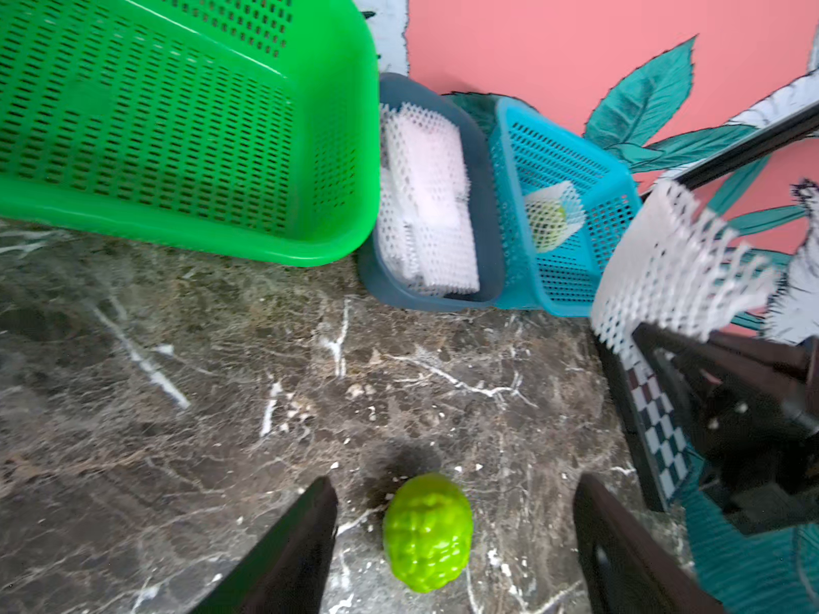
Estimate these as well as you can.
Input: Fingertips to the glossy green custard apple: how far in cm? Format: JSON
Output: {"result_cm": 19.9}
